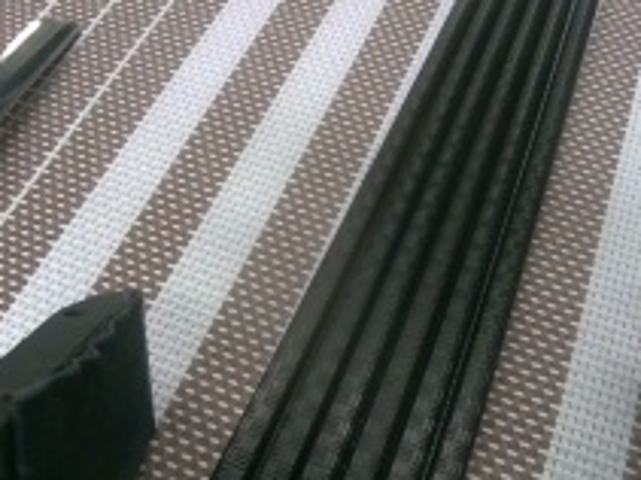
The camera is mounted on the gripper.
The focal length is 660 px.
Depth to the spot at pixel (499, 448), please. Looks like 0.097 m.
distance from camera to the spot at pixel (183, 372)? I'd estimate 0.106 m.
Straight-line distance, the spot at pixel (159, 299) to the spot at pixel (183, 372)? My estimate is 0.014 m.
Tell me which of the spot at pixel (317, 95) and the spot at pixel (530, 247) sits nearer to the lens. The spot at pixel (530, 247), by the look of it.
